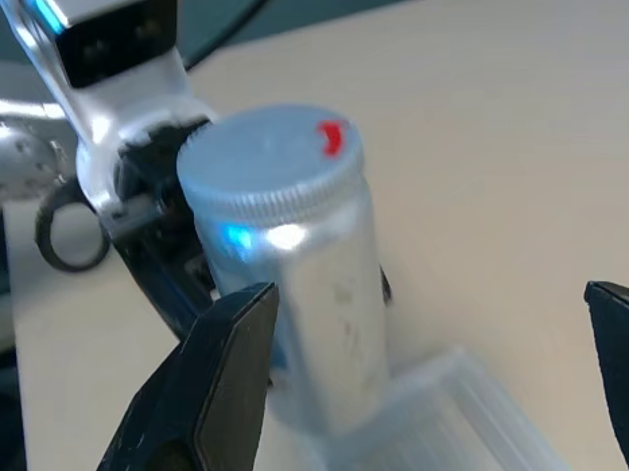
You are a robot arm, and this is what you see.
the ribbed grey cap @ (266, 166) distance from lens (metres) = 0.147
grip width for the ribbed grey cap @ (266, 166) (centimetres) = 5.0
